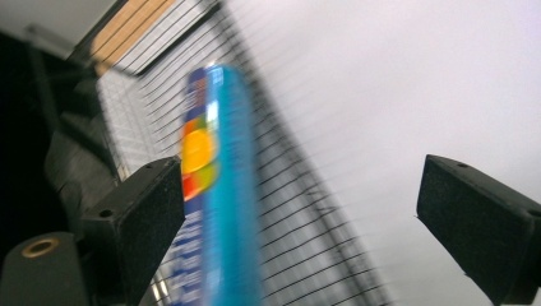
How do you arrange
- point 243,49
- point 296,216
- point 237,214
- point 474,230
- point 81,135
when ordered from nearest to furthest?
point 474,230
point 237,214
point 296,216
point 243,49
point 81,135

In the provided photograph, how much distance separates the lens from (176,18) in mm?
328

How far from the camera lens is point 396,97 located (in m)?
0.220

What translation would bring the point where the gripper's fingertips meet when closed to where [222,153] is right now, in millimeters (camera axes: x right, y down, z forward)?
(-41, -7, 69)

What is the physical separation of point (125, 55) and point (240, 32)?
0.562ft

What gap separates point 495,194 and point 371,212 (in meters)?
0.156

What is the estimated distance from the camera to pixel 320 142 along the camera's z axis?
0.241m

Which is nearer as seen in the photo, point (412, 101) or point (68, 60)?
point (412, 101)

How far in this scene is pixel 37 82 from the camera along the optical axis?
110.7 cm

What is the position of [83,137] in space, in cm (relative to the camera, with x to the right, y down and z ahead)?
(-83.4, -7.2, 122.5)

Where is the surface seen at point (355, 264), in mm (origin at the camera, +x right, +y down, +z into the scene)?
(66, 87, 217)

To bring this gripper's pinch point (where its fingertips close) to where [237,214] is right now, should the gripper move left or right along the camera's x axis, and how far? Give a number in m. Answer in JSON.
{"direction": "left", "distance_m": 0.030}

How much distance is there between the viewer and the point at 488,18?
0.200 m

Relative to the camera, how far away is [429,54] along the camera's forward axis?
21.3 cm

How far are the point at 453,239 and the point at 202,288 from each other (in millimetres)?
127

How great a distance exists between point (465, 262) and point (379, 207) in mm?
142

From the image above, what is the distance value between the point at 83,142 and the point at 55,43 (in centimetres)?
44.6

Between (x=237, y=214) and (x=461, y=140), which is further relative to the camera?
(x=461, y=140)

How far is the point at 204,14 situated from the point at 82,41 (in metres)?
1.273

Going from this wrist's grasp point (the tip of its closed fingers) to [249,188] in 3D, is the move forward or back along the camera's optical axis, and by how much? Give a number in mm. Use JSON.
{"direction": "forward", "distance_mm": 75}

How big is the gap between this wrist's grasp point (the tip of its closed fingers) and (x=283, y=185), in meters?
0.137

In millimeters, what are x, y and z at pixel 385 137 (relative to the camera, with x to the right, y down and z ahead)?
(92, -13, 220)

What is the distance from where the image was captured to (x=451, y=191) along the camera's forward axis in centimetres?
8.1

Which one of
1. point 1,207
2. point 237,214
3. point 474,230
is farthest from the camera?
point 1,207

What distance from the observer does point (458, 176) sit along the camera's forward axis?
0.078 metres

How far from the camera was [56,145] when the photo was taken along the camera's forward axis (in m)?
1.368
